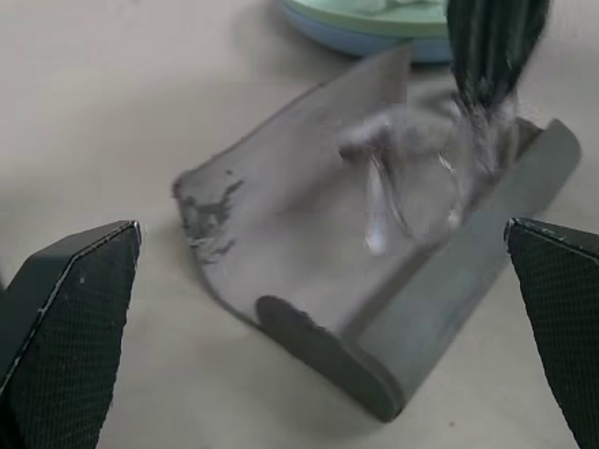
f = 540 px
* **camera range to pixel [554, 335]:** 8.9 centimeters
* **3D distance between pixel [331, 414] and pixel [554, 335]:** 9.2 centimeters
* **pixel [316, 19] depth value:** 32.2 centimeters
